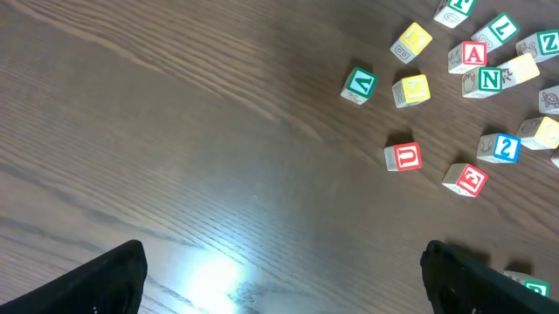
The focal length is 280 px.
Prompt: Estimate how far from the lens the point at x=537, y=49 is.
Response: about 343 mm

Prompt: Range to the point at x=486, y=201?
Response: about 360 mm

Prompt: At what distance from the camera does the point at x=479, y=257 appear?
Response: about 356 mm

Prompt: Depth estimate for the point at x=443, y=136, please.
Response: about 362 mm

